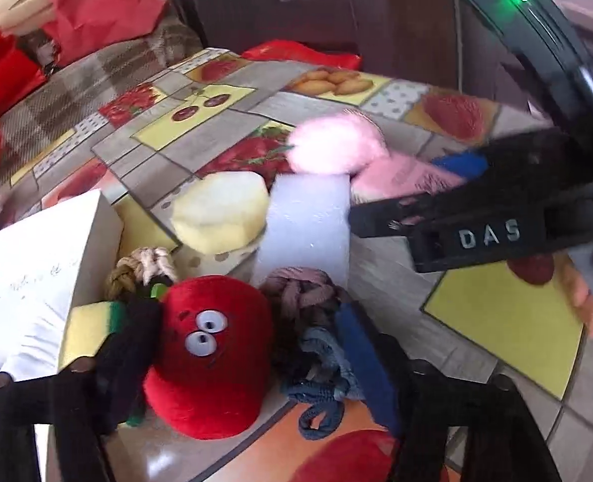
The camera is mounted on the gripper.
Looking at this photo, what's the depth of the red plush apple at pixel (211, 354)?
Answer:
approximately 3.7 in
How much distance separates the camera from the white box at pixel (38, 262)?
Answer:
approximately 8.7 in
Give the 3D distance separating the red plush apple at pixel (211, 354) and the point at (212, 323).
Answer:
approximately 0.4 in
From the camera, how far is the point at (30, 264)?
Answer:
approximately 8.7 in
The point at (212, 323) — depth?
Answer:
approximately 3.9 in
Tell me the distance between the camera and the point at (89, 183).
Answer:
approximately 12.0 in
Identify whichever of the point at (138, 366) and the point at (51, 248) lies farther from the camera.
Answer:
the point at (51, 248)
